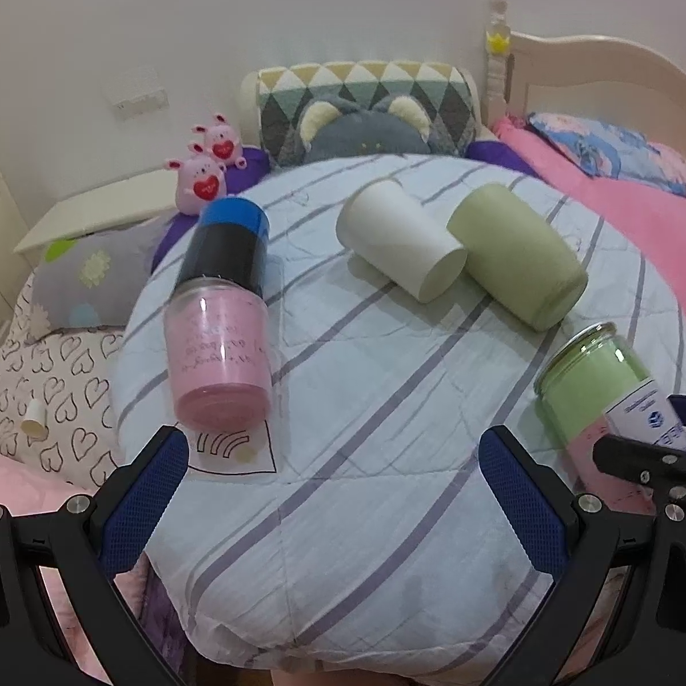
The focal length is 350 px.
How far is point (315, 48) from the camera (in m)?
0.91
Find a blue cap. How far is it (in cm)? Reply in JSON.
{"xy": [235, 210], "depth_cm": 26.5}
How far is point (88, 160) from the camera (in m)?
1.14
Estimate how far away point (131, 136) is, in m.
1.09
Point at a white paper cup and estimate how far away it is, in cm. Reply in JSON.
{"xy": [382, 223], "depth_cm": 24.9}
